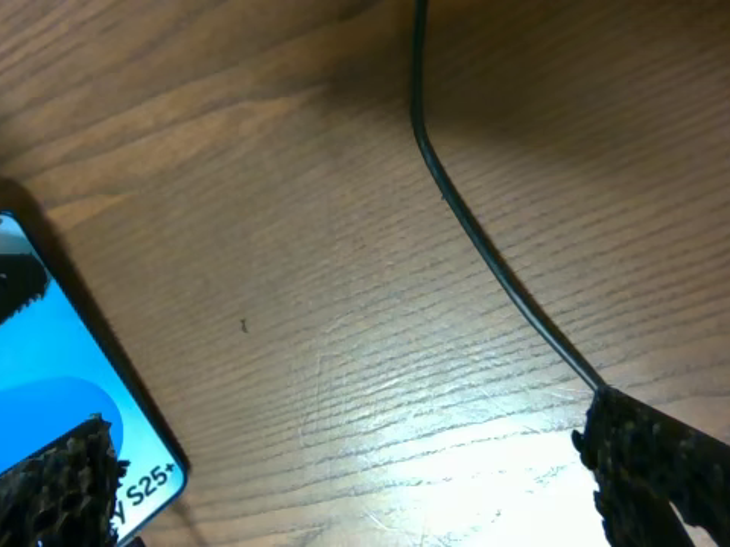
What's the depth of point column 551, row 290 in this frame? Answer in cm. A rough figure will do. Answer: 20 centimeters
What's the camera depth reading for point column 388, row 87? Answer in cm. A rough figure will do. Answer: 20 centimeters
Is it the case that point column 206, row 491 lies farther from the camera than point column 479, row 330? Answer yes or no. Answer: yes
